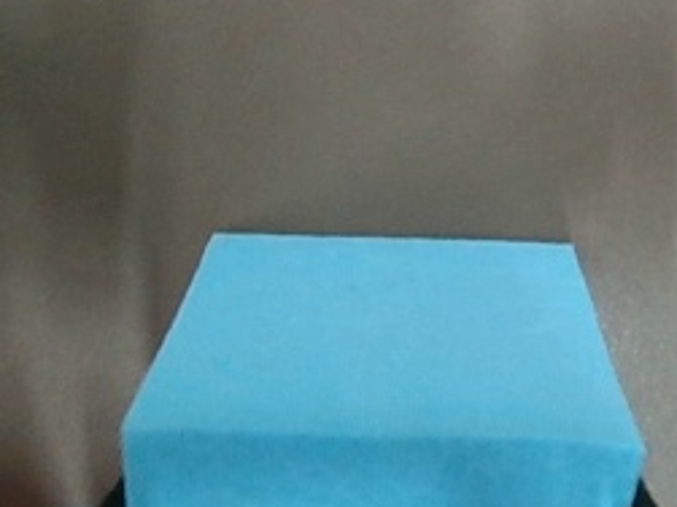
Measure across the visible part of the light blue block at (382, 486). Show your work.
Physical size ≈ 5.6 cm
Opposite edges: (128, 486), (635, 486)
Size in pixels = 635 - 128 = 507 px
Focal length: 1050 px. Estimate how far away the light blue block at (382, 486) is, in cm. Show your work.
Distance from the camera = focal length · physical size / size in pixels = 1050 · 5.6 / 507 = 11.6 cm
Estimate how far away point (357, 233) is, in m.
0.17
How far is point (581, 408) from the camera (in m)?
0.12
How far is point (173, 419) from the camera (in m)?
0.11
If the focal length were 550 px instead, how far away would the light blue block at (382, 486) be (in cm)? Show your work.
Distance from the camera = focal length · physical size / size in pixels = 550 · 5.6 / 507 = 6.1 cm
